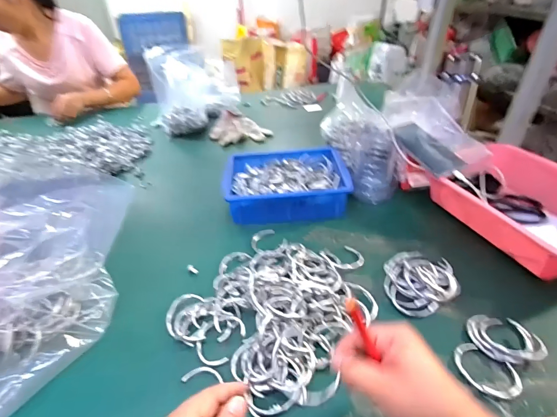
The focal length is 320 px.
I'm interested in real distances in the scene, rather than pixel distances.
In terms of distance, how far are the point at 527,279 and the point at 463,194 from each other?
0.16m

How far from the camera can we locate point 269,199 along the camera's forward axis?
0.60m

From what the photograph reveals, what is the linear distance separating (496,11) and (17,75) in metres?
2.37

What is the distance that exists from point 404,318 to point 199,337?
28.4 cm

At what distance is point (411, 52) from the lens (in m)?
2.14

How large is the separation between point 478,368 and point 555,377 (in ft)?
0.28

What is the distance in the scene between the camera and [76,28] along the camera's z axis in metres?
1.08

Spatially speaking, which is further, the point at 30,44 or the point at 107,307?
the point at 30,44

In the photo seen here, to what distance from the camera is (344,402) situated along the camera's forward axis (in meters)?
0.37

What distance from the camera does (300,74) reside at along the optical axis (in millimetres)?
2344

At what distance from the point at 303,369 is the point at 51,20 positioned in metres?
1.35

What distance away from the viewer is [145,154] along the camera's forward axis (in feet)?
2.89

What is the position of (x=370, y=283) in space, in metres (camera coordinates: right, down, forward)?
(0.144, 0.118, 0.504)

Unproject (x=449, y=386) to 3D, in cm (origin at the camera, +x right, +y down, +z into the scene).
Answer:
(12.9, 13.5, 24.4)

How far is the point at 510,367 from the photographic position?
38.8cm

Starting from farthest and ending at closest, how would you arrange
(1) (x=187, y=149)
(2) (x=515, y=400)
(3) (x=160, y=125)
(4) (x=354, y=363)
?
(3) (x=160, y=125) > (1) (x=187, y=149) > (2) (x=515, y=400) > (4) (x=354, y=363)

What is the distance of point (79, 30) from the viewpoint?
3.574ft

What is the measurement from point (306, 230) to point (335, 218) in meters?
0.06

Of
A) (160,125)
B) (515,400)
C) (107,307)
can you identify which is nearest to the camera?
(515,400)

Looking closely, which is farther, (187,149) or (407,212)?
(187,149)

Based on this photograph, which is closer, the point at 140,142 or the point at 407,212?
the point at 407,212

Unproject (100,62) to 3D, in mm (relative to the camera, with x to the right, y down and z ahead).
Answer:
(-655, -537, 1186)

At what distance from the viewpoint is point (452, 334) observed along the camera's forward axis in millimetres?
426
